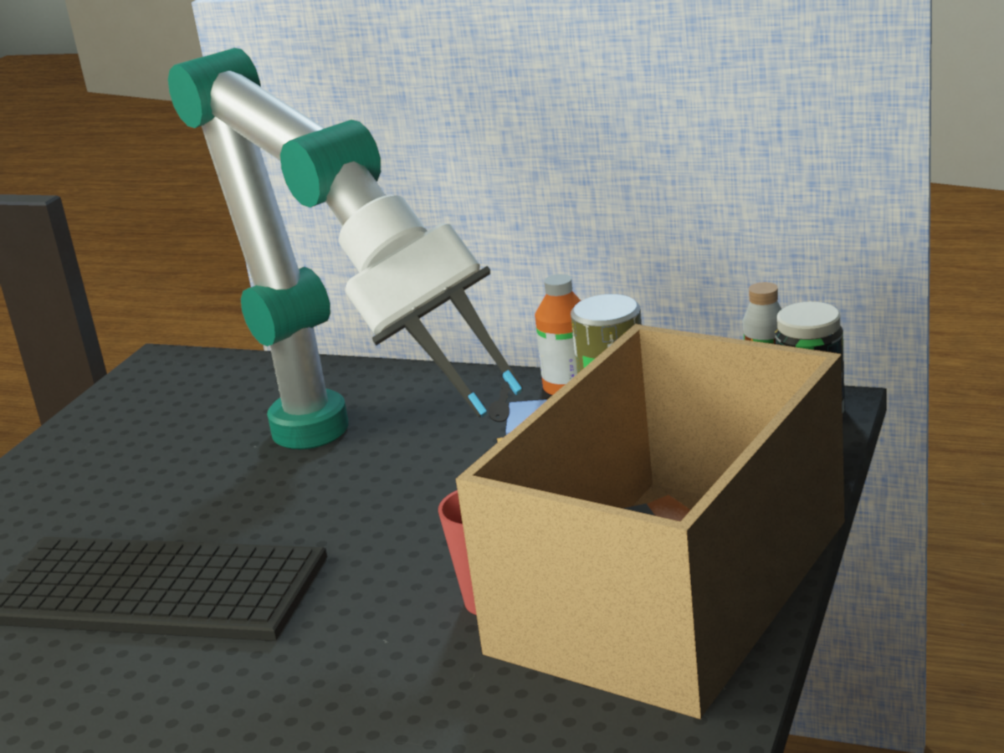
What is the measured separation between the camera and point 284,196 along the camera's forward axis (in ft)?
6.80

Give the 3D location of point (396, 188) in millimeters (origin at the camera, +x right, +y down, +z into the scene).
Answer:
(-141, -253, 2003)

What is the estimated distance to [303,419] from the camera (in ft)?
5.21

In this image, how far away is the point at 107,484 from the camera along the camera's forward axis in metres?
1.59

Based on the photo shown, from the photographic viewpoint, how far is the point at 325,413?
1.59 metres

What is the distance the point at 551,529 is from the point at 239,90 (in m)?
0.59

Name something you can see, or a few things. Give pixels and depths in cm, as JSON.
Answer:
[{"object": "bottle", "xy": [556, 332], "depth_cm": 160.9}]

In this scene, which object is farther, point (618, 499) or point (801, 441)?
point (618, 499)

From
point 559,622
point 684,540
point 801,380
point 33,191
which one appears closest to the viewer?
point 684,540

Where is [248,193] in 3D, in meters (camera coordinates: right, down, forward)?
(-0.259, -0.186, 1.515)

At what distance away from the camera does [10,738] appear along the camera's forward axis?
47.80 inches

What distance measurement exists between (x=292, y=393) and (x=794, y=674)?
0.66 m

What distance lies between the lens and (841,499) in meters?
1.34

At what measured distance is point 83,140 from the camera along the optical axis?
5.58 metres

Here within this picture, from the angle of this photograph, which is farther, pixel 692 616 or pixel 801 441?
pixel 801 441

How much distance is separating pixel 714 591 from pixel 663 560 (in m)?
0.06

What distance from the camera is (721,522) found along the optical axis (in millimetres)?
1112

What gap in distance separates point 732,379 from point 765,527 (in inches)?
7.53
